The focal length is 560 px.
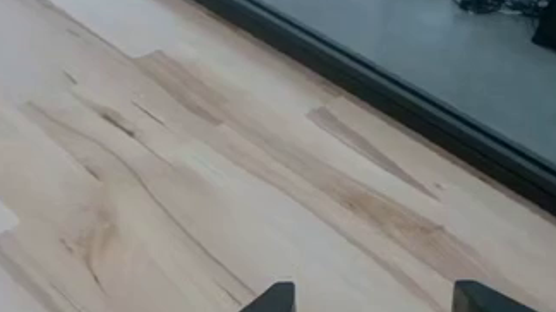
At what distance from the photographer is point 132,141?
0.333m

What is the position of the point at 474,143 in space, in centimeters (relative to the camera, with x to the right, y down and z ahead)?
(12.8, -0.8, 35.6)

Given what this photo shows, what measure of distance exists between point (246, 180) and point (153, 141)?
61mm

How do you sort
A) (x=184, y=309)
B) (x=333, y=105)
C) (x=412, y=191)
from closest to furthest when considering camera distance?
1. (x=184, y=309)
2. (x=412, y=191)
3. (x=333, y=105)

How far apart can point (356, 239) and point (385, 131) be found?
106mm

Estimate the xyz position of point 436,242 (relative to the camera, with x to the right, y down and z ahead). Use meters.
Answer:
(0.087, 0.047, 0.296)

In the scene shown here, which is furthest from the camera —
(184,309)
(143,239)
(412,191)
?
(412,191)

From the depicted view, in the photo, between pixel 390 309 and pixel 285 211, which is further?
pixel 285 211

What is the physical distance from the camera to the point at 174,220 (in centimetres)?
28.8

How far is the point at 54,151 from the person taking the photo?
1.040 feet

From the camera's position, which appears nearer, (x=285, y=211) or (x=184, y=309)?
(x=184, y=309)

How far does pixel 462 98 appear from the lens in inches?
81.93

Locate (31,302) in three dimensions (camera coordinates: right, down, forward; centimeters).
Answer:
(-10.5, 6.3, 24.1)

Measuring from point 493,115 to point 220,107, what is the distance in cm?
185.4

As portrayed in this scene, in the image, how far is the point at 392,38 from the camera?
238.4 centimetres

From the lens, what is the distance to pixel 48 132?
32.9 centimetres

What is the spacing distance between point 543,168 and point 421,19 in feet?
7.779

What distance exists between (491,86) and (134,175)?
82.95 inches

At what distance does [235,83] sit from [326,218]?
0.137m

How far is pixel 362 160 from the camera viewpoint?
0.345 metres

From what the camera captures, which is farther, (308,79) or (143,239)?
(308,79)

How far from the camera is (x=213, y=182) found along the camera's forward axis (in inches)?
12.35

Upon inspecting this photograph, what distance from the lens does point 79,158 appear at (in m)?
0.316
